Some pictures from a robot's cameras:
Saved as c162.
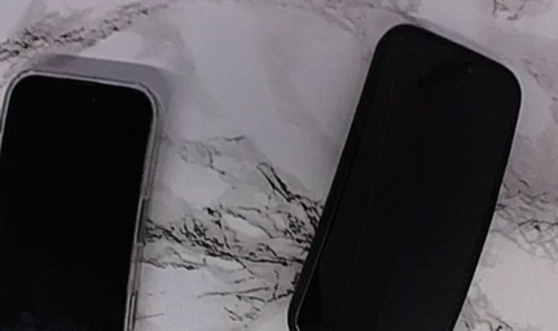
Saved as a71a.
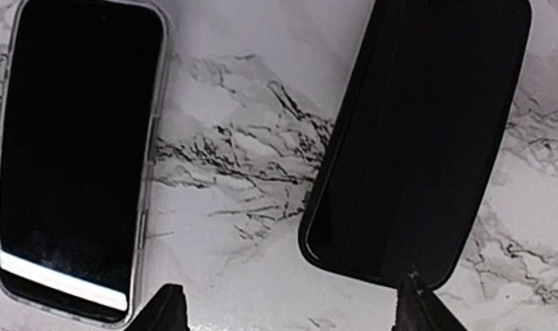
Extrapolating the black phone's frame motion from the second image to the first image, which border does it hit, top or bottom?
bottom
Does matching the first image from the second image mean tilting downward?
no
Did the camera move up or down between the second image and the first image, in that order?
up
